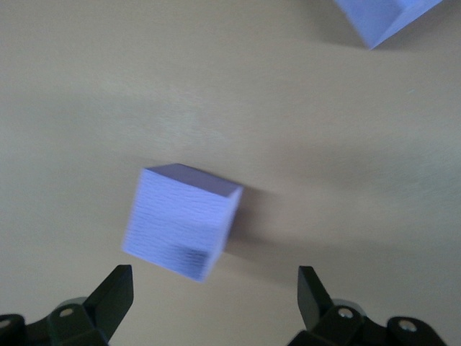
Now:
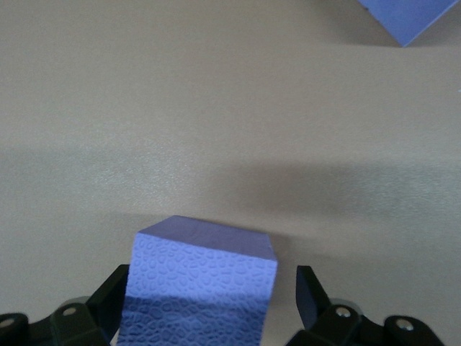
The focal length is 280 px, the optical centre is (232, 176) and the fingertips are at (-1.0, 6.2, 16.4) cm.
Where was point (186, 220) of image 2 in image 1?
[184, 167]
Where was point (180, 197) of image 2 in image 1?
[182, 150]
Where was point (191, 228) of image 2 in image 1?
[185, 172]
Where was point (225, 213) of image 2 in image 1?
[215, 167]
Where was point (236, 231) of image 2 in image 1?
[218, 179]
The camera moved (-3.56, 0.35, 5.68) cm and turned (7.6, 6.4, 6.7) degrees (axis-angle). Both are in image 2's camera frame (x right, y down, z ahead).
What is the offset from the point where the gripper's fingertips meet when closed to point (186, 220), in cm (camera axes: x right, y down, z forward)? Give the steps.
In image 1: (184, 167)
Lens distortion: small
Corrected for the turn = (184, 167) rotated by (-7.6, -6.4, -6.7) degrees = (152, 212)
Shift in x = 152 - 186 = -34 px
Pixels from centre = 152 - 232 = -80 px
Depth = (focal length · move right - pixels from centre · move ahead) / shift = (280 · (-3.56) - (-80) · 5.68) / (-34) = (-996.8 - (-454.4)) / (-34) = -542.4 / (-34) = 16.0 cm
Right of the camera = (x - centre x) · depth / focal length = (186 - 232) · 16.0 / 280 = -2.6 cm
Down from the camera = (y - centre y) · depth / focal length = (220 - 176) · 16.0 / 280 = 2.5 cm
From the fingertips = (right, down, depth) - fingertips = (-2.6, 2.5, 16.0) - (-1.0, 6.2, 16.4) = (-1.6, -3.7, -0.4) cm
Between the fingers? no
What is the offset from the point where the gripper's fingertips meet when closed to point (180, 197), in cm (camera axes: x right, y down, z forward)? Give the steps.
In image 1: (182, 150)
Lens distortion: small
Corrected for the turn = (182, 150) rotated by (-7.6, -6.4, -6.7) degrees = (149, 195)
Shift in x = 149 - 180 = -31 px
Pixels from centre = 149 - 232 = -83 px
Depth = (focal length · move right - pixels from centre · move ahead) / shift = (280 · (-3.56) - (-83) · 5.68) / (-31) = (-996.8 - (-471.44)) / (-31) = -525.36 / (-31) = 16.9 cm
Right of the camera = (x - centre x) · depth / focal length = (180 - 232) · 16.9 / 280 = -3.1 cm
Down from the camera = (y - centre y) · depth / focal length = (197 - 176) · 16.9 / 280 = 1.3 cm
From the fingertips = (right, down, depth) - fingertips = (-3.1, 1.3, 16.9) - (-1.0, 6.2, 16.4) = (-2.1, -4.9, 0.5) cm
Between the fingers? no
